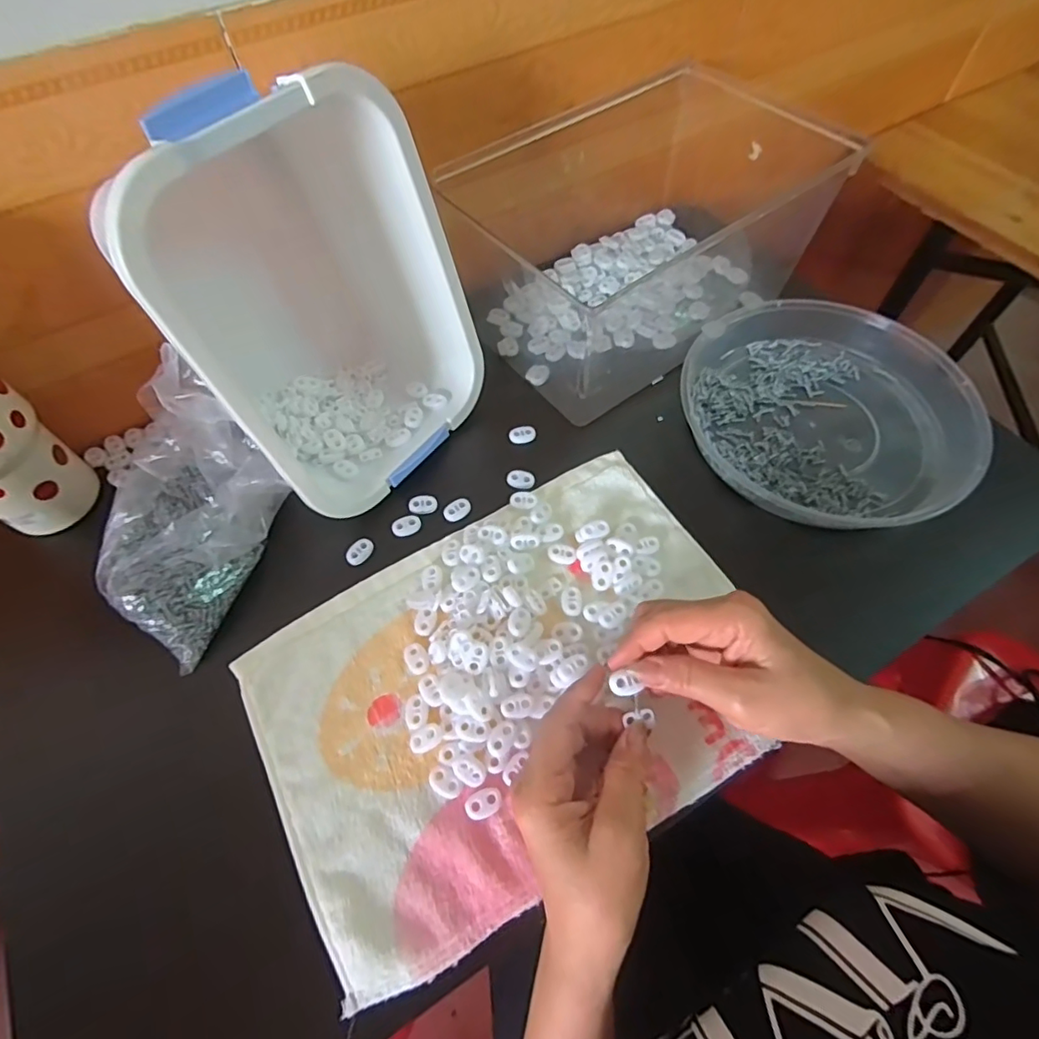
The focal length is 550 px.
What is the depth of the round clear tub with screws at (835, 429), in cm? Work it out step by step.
Opposite edges: (683, 414), (989, 415)
Actual span ≈ 25.7 cm
Apparent span = √((989 - 683)² + (415 - 414)²) = 306 px
Distance from the camera = focal length × actual span / apparent span = 550 × 25.7 / 306 = 46.2 cm
